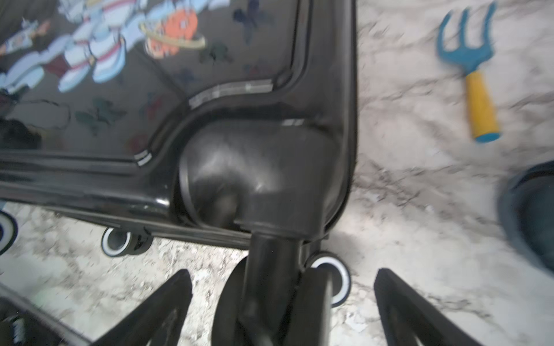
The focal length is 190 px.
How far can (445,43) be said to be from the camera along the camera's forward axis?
32.5 centimetres

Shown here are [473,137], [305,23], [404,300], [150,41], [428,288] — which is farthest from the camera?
[473,137]

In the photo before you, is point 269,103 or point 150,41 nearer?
point 269,103

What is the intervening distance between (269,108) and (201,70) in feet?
0.167

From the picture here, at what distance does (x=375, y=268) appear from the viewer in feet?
0.850

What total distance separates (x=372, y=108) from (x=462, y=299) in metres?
0.265

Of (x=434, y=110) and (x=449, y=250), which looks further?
(x=434, y=110)

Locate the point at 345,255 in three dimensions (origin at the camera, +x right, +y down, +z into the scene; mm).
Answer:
(95, 108, 271)

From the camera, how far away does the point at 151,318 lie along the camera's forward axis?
70mm

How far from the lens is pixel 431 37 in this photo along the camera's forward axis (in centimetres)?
33.4

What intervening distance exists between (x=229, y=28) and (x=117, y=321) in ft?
1.434

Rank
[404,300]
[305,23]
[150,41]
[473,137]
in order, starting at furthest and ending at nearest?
[473,137] → [150,41] → [305,23] → [404,300]

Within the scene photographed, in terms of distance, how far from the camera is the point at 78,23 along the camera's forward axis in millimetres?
163

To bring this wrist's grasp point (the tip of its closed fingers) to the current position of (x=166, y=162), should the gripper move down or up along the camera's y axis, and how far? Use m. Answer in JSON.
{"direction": "up", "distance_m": 0.055}

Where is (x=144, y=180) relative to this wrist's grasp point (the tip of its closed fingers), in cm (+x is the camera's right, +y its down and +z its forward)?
(-7.0, -4.6, 0.6)

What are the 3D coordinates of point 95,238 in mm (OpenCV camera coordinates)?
(-350, 119, 373)

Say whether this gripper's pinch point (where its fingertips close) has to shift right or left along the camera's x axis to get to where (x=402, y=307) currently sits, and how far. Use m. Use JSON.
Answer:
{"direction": "right", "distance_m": 0.050}

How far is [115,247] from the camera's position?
12.29 inches

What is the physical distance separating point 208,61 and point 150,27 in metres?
0.067

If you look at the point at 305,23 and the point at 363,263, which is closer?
the point at 305,23

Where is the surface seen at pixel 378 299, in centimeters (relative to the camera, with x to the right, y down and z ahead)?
(5.1, 6.0, 9.7)

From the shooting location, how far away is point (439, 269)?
24.4 centimetres

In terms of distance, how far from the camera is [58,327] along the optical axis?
13.25 inches

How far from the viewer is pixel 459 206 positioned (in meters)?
0.258

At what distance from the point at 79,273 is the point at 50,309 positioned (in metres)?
0.073

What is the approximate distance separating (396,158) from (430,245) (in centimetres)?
11.7

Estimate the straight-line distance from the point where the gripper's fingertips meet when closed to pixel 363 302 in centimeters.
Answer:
21.9
